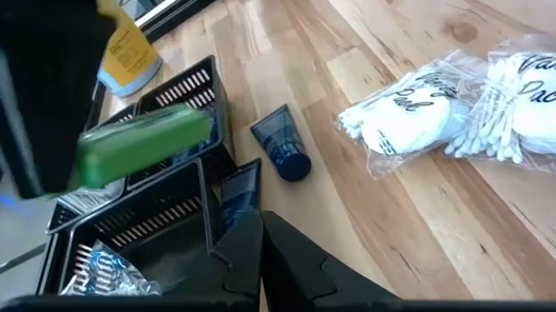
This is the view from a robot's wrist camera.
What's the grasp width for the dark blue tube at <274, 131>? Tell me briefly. Around 0.030 m, I'd say.
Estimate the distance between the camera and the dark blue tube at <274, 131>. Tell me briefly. Maybe 0.322 m.
